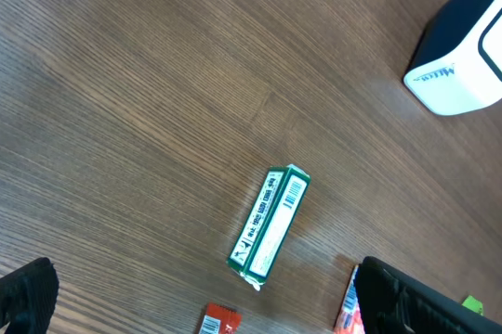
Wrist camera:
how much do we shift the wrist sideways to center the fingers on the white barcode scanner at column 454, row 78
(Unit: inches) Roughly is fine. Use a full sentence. The left/right gap between the gripper fingers and the white barcode scanner at column 454, row 78 measures 10 inches to the right.
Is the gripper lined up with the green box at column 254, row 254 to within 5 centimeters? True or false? false
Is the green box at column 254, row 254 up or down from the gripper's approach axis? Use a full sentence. To aim directly at the green box at column 254, row 254, the end effector must shift, in its own frame, down.
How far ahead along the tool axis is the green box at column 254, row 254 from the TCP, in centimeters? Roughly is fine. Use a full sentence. Along the tool axis, the green box at column 254, row 254 sits beyond the tool tip by 11 centimeters.
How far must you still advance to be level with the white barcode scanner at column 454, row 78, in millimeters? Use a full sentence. The approach-axis offset between the TCP and the white barcode scanner at column 454, row 78 is 246 millimeters.
